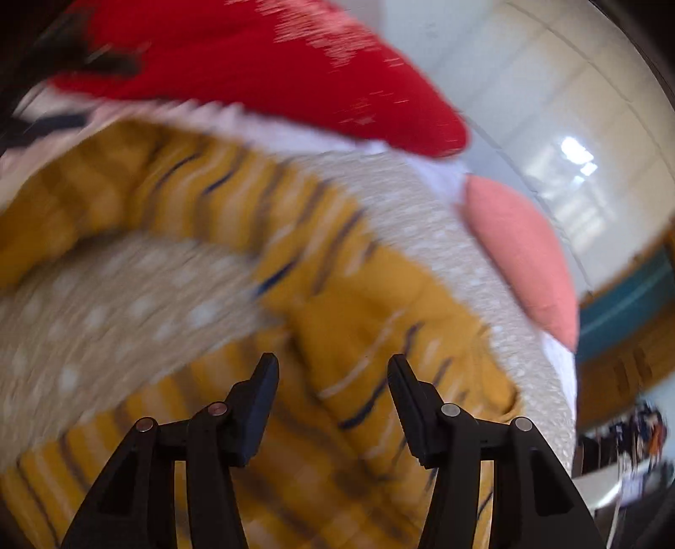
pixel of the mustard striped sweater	(358, 304)
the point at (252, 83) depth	230 millimeters
